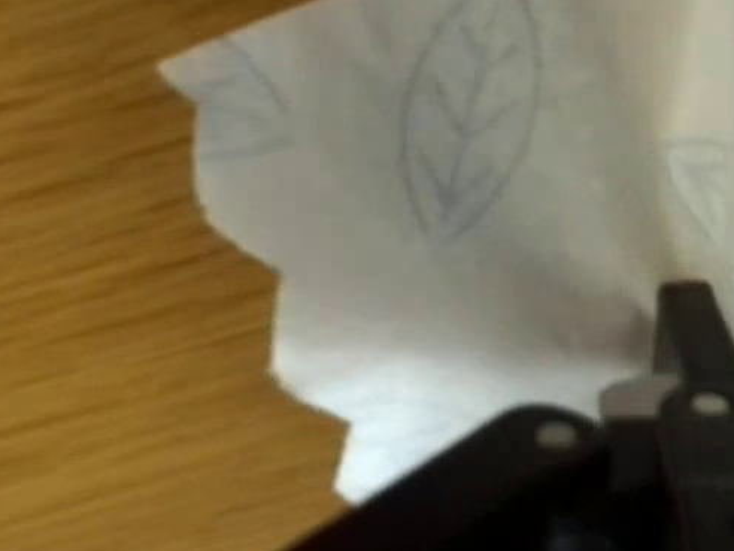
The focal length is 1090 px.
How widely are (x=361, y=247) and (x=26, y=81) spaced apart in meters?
0.054

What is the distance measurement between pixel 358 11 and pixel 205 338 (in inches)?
2.23

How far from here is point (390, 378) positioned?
6.74 inches

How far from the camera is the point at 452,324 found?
0.168 m

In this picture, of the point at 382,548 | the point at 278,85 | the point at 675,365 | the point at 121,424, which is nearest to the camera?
the point at 382,548

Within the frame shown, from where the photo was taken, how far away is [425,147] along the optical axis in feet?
0.530

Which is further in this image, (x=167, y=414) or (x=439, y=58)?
(x=167, y=414)

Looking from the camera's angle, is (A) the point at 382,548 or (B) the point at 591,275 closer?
(A) the point at 382,548

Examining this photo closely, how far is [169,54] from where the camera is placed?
0.537 feet

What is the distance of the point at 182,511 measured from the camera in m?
0.186

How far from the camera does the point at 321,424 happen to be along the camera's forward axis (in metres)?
0.179

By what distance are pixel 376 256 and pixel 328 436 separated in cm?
3.2

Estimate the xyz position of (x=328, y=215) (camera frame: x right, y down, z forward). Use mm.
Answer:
(-5, -9, 167)

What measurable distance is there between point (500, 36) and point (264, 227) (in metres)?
0.045

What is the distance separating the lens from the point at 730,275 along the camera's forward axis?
5.97 inches

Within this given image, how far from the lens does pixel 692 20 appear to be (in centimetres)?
14.8

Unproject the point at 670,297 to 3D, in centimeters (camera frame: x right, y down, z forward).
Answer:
(4.5, 0.3, 15.7)
